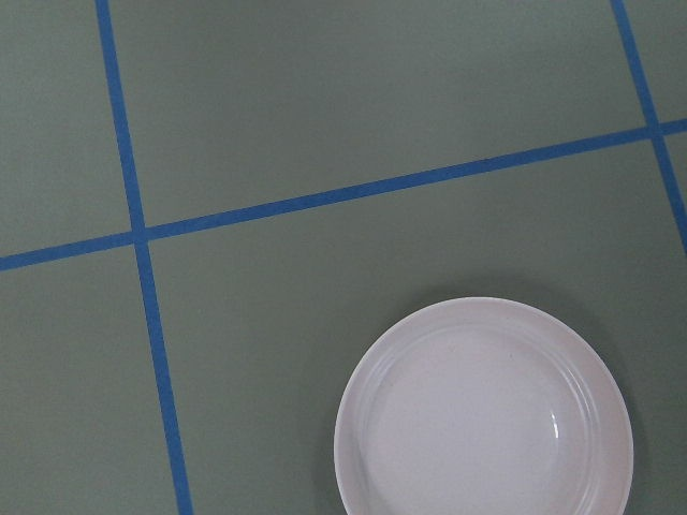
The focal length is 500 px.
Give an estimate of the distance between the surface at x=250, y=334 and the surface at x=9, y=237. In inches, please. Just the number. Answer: 7.7
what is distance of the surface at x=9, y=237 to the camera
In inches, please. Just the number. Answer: 14.7
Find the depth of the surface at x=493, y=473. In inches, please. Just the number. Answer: 13.9
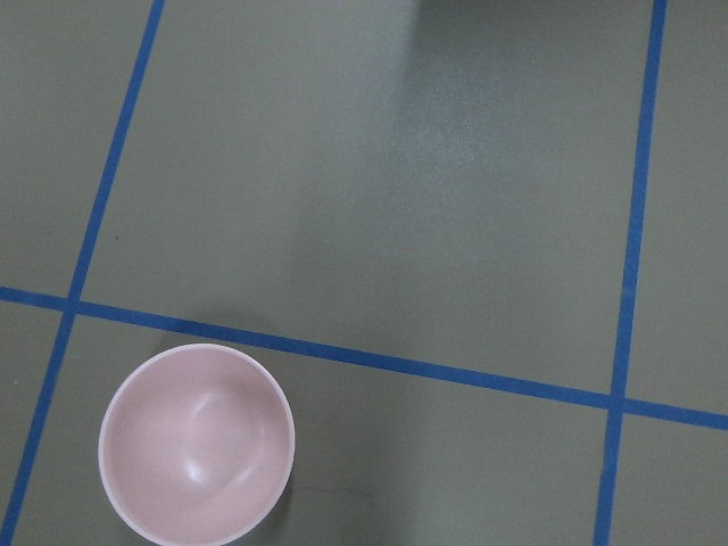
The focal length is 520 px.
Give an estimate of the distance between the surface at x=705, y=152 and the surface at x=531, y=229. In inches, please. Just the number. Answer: 5.6
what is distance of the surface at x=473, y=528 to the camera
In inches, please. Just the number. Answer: 14.3
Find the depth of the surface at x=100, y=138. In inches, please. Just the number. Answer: 16.0
